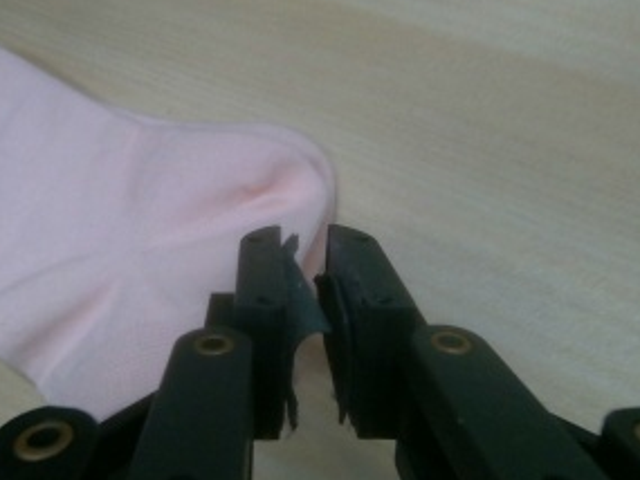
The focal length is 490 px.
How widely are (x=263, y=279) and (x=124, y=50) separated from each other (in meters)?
0.13

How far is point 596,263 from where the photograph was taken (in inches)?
5.14

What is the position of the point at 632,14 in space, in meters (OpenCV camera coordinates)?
(0.088, -0.065, 0.150)

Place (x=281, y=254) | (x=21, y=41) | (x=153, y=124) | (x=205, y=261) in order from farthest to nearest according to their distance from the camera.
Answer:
(x=21, y=41) → (x=153, y=124) → (x=205, y=261) → (x=281, y=254)

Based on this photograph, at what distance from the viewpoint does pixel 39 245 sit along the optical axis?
0.14 metres

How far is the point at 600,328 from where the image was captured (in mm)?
126

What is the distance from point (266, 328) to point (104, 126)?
120mm

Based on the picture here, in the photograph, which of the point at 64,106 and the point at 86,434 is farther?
the point at 64,106

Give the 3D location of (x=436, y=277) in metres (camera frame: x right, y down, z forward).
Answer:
(0.030, 0.010, 0.134)

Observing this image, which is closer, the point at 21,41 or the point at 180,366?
the point at 180,366

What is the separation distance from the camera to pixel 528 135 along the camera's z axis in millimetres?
143

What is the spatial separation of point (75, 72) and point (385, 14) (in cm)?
11.3

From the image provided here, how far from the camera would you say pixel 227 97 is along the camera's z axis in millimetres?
159

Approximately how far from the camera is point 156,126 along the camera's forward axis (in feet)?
0.52

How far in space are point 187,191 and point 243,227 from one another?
0.02 meters

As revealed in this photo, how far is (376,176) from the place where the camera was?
145 millimetres

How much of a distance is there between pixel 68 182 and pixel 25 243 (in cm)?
2.4

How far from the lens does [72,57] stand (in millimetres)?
173

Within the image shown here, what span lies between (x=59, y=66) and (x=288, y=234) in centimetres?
12.2

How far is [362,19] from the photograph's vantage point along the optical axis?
16.2 cm

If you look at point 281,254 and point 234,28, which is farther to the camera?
point 234,28

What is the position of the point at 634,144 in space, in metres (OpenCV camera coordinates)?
(0.082, -0.025, 0.139)

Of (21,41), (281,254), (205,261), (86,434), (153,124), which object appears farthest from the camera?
(21,41)
